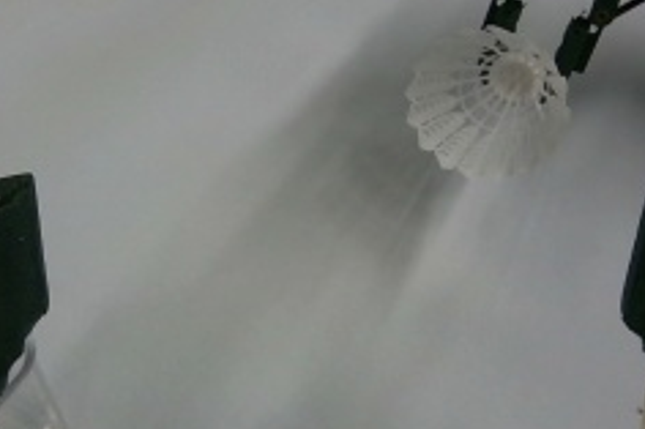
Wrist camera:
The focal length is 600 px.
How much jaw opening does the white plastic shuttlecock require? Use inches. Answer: 2.7 inches
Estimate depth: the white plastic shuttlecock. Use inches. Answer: 10.3 inches
